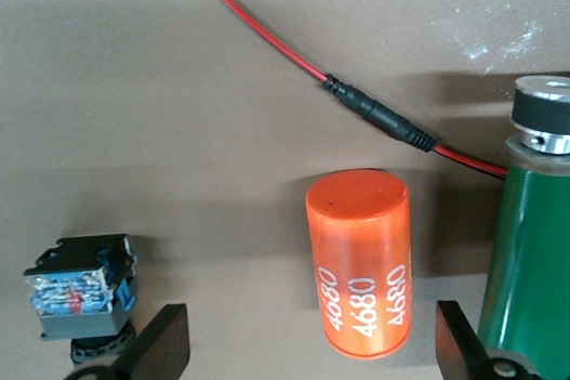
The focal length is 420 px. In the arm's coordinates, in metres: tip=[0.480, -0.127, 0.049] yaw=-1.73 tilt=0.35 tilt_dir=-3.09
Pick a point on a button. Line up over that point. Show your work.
Button: at (80, 290)
Where the gripper would land: (313, 265)
Gap right in the picture ≈ -0.107 m
Gap up in the picture ≈ -0.008 m
Picture right, in the arm's axes = (cos(yaw), sin(yaw)) = (cos(-1.73), sin(-1.73)) = (-0.159, -0.987)
Picture up, in the arm's axes = (-sin(yaw), cos(yaw)) = (0.987, -0.159)
Move = gap right × picture right + gap up × picture up = -0.107 × (-0.159, -0.987) + (-0.008) × (0.987, -0.159) = (0.009, 0.107) m
New position = tip + move = (0.480, -0.127) + (0.009, 0.107) = (0.489, -0.020) m
Distance to move = √(0.009² + 0.107²) = 0.107 m
Lined up before the move (within 0.02 m)? 0.107 ≥ 0.02, so no
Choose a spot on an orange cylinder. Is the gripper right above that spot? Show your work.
Orange cylinder: at (359, 275)
Where the gripper would land: (313, 265)
Gap right in the picture ≈ 0.020 m
Gap up in the picture ≈ 0.002 m
Picture right, in the arm's axes = (cos(yaw), sin(yaw)) = (cos(-1.73), sin(-1.73)) = (-0.159, -0.987)
Picture up, in the arm's axes = (-sin(yaw), cos(yaw)) = (0.987, -0.159)
Move = gap right × picture right + gap up × picture up = 0.020 × (-0.159, -0.987) + 0.002 × (0.987, -0.159) = (-0.001, -0.020) m
New position = tip + move = (0.480, -0.127) + (-0.001, -0.020) = (0.479, -0.147) m
Distance to move = √((-0.001)² + (-0.020)²) = 0.02002 m
Lined up (within 0.02 m)? 0.02002 ≥ 0.02, so no
